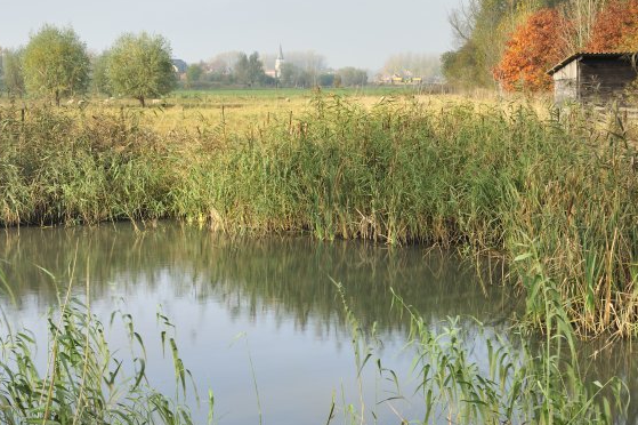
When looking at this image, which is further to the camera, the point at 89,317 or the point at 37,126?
the point at 37,126

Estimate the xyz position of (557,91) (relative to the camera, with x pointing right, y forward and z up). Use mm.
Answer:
(6450, 24024, 3255)

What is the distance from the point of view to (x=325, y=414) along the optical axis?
5519mm

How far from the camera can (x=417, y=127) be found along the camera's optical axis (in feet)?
38.0

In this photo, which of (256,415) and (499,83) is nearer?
(256,415)

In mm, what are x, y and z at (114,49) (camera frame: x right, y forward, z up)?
(-12008, 52004, 9555)

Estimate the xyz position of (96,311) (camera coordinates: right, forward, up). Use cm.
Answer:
(-215, 849, -95)

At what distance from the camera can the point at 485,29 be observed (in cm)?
4869

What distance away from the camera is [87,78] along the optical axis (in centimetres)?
4697

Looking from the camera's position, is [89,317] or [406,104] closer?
[89,317]

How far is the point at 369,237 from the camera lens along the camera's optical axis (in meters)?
11.4

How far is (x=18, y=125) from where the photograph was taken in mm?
14308

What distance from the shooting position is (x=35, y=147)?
13744 millimetres

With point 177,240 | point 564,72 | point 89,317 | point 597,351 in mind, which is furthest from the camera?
point 564,72

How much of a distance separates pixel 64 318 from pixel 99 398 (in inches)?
16.7

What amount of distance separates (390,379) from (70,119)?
1023 centimetres

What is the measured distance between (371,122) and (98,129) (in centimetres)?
520

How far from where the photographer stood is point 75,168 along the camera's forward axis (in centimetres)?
1346

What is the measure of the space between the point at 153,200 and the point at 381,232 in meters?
4.19

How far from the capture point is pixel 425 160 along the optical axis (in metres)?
10.7

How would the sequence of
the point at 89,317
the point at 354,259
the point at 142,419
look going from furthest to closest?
the point at 354,259 → the point at 142,419 → the point at 89,317

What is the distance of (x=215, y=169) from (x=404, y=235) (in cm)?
325

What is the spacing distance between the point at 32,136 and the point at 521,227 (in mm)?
9026
